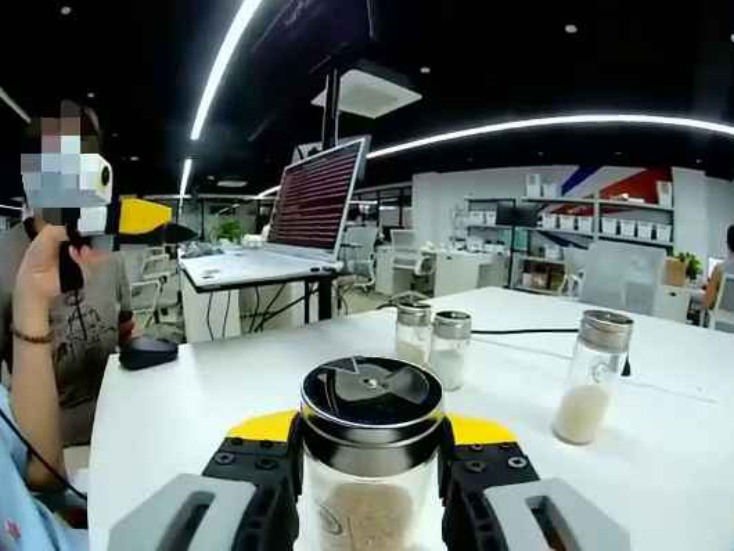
From where the picture was taken, the white table @ (209, 411) is about 24 centimeters away.
Comparing how far pixel (412, 499) and the black mouse @ (151, 353) are from the camera, the nearer is pixel (412, 499).
The camera sees pixel (251, 166) at a depth of 455 centimeters.
